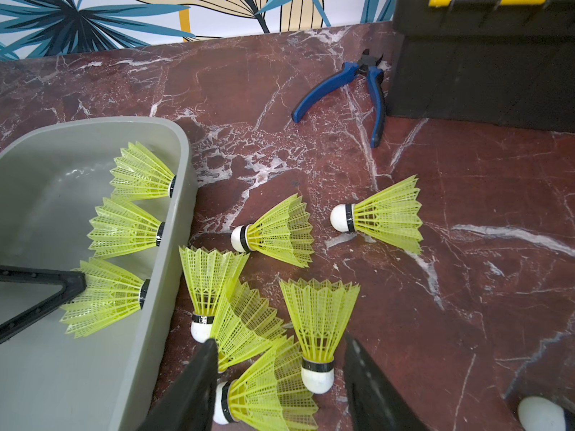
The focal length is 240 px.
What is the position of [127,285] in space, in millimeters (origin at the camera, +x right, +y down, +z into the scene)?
(-148, 60, 220)

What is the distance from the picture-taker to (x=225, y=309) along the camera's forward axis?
0.180m

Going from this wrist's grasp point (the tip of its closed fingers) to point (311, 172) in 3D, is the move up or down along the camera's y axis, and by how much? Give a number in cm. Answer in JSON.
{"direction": "up", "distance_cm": 9.6}

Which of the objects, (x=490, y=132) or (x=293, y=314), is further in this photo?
(x=490, y=132)

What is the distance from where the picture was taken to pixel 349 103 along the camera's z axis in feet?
1.056

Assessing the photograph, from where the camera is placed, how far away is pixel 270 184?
0.287m

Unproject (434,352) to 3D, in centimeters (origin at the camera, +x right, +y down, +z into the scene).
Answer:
(11.9, 10.3, 20.3)

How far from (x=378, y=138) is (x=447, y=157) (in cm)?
7.7

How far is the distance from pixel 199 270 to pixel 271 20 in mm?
432

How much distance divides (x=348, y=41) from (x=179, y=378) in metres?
0.439

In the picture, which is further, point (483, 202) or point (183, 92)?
point (183, 92)

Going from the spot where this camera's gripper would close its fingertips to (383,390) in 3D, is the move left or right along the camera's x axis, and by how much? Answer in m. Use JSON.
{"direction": "right", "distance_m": 0.030}

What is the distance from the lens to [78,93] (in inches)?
16.29

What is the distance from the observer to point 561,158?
10.05 inches

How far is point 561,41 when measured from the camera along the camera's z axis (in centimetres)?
19.2

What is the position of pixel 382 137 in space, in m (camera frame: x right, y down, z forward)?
(0.114, -0.088, 0.294)

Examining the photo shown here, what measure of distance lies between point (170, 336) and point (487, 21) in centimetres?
36.0

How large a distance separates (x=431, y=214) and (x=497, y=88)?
0.128 m

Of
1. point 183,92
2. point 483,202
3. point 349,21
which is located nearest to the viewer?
point 483,202

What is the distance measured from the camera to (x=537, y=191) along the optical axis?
0.245m

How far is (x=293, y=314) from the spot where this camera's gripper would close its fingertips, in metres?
0.104

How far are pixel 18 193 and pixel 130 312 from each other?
235 millimetres

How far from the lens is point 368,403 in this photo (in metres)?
0.073

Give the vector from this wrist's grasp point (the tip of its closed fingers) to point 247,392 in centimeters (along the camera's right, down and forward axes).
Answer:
(-2.6, 6.7, 7.5)

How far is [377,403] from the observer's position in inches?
2.62

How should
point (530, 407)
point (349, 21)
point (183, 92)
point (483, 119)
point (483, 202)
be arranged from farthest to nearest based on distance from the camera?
point (349, 21), point (183, 92), point (483, 119), point (483, 202), point (530, 407)

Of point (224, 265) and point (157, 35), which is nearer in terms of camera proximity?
point (224, 265)
